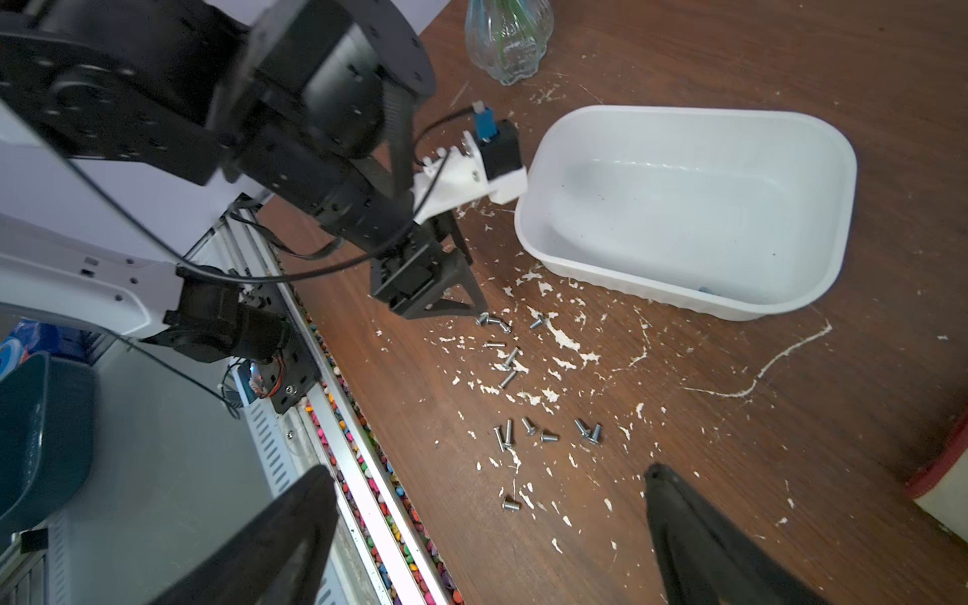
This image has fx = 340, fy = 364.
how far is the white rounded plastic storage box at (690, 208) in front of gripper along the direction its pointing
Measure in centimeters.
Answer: 27.4 centimeters.
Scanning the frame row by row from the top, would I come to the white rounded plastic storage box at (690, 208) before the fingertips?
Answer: Yes.
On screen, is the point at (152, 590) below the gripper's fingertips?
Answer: Yes.
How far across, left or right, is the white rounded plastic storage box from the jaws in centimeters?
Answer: Right 19.9 centimeters.
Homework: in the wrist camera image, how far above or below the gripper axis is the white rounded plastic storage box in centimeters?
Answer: Up 0.8 centimeters.
